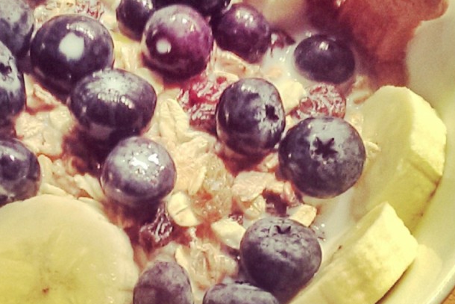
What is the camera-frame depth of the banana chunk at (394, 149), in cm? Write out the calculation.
Edges: (416, 94), (407, 227)
Real span across the view ≈ 2.6 cm
Span in the image = √((416 − 407)² + (227 − 94)²) = 133 px
Focal length ≈ 970 px
Depth = focal length × real span / span in the image = 970 × 2.6 / 133 = 19.0 cm
